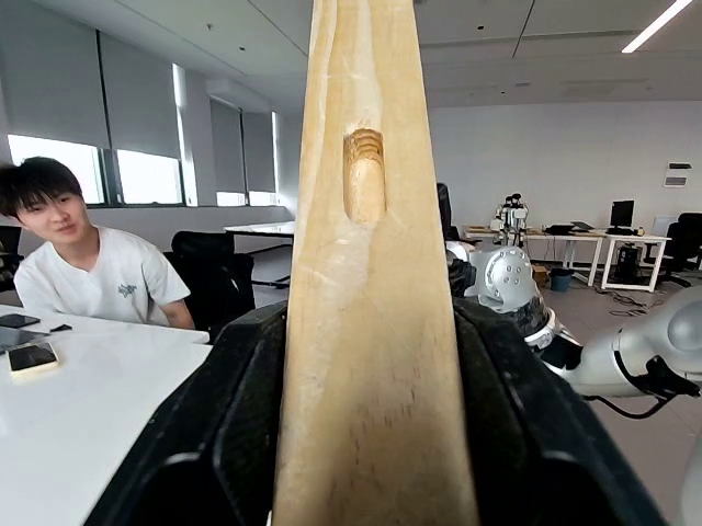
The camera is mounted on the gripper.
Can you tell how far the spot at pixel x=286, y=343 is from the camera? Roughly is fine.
The spot at pixel x=286, y=343 lies at roughly 7 cm from the camera.
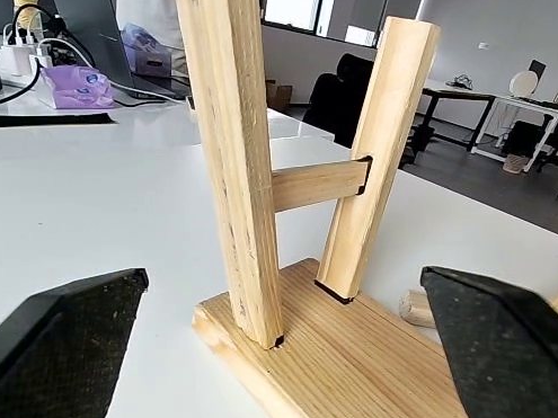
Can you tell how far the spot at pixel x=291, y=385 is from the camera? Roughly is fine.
The spot at pixel x=291, y=385 lies at roughly 20 cm from the camera.
